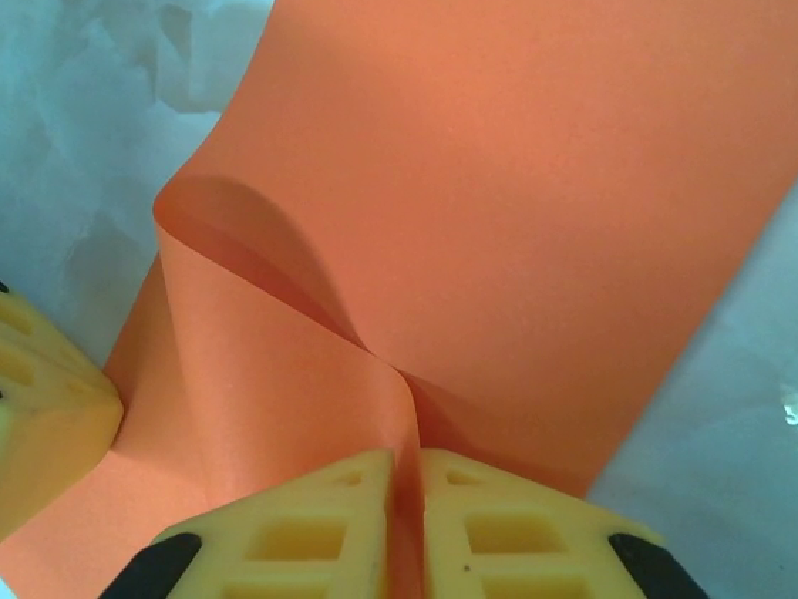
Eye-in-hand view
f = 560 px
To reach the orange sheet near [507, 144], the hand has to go right.
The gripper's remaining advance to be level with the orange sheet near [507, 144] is 0.021m.
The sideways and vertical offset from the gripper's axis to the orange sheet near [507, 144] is 0.016m to the right and 0.050m up.
